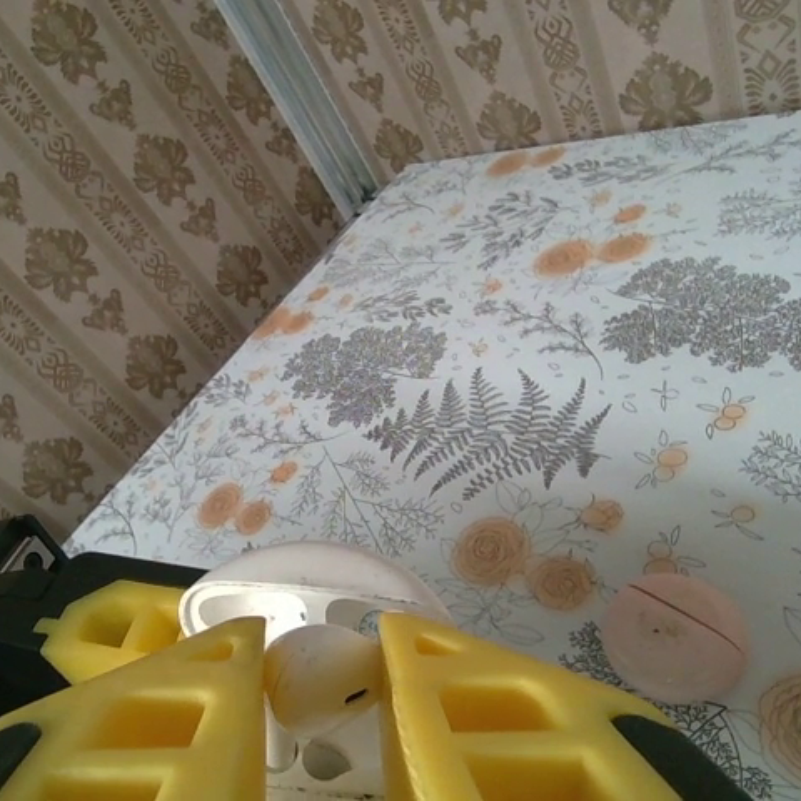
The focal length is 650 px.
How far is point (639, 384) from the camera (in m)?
0.354
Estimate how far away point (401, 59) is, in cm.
62.6
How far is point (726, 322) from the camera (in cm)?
35.2
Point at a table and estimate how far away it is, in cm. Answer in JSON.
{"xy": [578, 267], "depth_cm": 45.1}
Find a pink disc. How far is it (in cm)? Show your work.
Position in the image: (676, 631)
Edges: (675, 574), (675, 703)
Apparent size = 703 - 574 = 129 px
Real size: about 4.7 cm
Depth = focal length * real size / apparent size = 650 * 4.7 / 129 = 23.7 cm
